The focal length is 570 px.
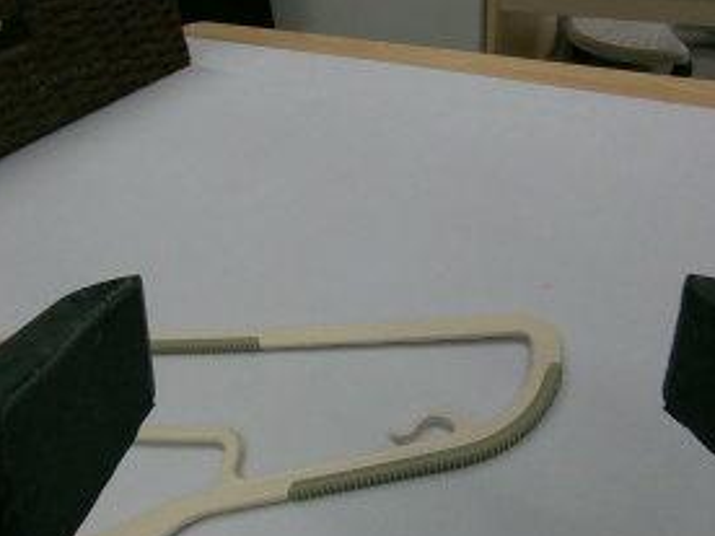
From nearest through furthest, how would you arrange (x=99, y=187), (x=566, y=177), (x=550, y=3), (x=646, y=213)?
(x=646, y=213) → (x=566, y=177) → (x=99, y=187) → (x=550, y=3)

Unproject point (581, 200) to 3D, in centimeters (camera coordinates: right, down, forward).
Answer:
(12.8, -3.9, 32.1)

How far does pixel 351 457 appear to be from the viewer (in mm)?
216

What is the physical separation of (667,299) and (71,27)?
0.475m

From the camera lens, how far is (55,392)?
67mm

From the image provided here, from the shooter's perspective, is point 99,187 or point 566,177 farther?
point 99,187

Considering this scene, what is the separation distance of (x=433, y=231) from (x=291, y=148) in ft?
0.475

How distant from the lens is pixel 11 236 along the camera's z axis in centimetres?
36.1

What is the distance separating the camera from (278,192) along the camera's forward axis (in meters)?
0.365

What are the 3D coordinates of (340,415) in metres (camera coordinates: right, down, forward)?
(-0.007, 0.060, 0.231)

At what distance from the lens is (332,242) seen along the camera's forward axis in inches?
12.55

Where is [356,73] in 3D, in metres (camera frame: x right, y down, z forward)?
(-0.001, -0.174, 0.502)

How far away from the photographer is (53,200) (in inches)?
15.33

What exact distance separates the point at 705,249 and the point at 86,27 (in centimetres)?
48.2

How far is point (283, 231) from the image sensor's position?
1.087 ft

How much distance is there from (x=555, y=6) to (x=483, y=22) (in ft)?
0.602

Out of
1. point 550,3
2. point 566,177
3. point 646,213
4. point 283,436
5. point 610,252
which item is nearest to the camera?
point 283,436

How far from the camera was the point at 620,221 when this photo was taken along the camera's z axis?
304mm

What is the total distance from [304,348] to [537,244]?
0.441 ft

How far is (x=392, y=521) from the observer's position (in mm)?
195

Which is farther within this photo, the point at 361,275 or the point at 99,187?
the point at 99,187

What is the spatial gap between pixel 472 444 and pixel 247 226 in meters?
0.192

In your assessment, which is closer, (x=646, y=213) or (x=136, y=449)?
(x=136, y=449)
